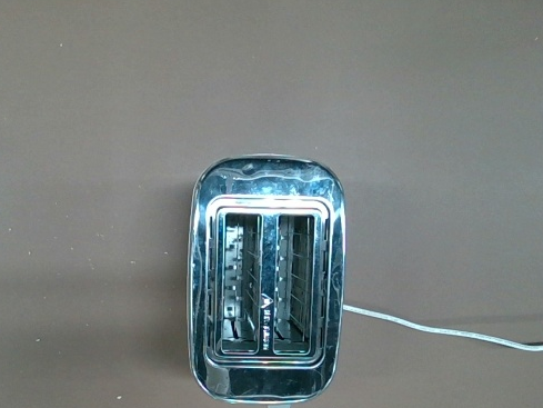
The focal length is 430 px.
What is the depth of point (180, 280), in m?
0.603
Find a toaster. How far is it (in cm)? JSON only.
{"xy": [267, 289], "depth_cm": 42.6}
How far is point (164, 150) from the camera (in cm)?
58.8
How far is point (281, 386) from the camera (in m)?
0.432
